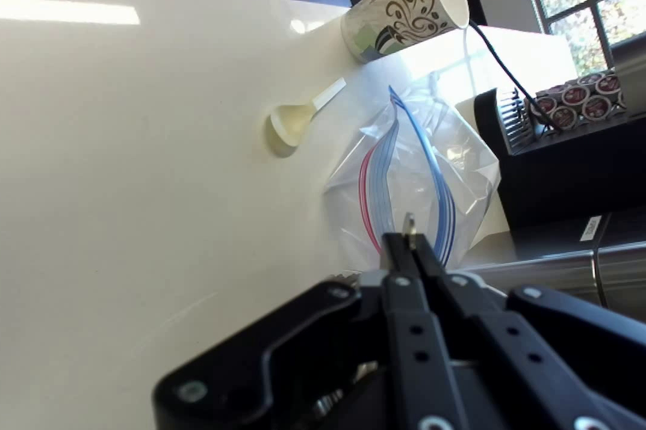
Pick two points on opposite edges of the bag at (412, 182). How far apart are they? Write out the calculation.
Actual span: about 14.3 cm
Edge pixels: (351, 144), (479, 225)
Span in pixels = sqrt((479 - 351)^2 + (225 - 144)^2) = 151 px
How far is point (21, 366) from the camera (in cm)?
20.3
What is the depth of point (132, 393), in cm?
23.7
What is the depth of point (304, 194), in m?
0.377
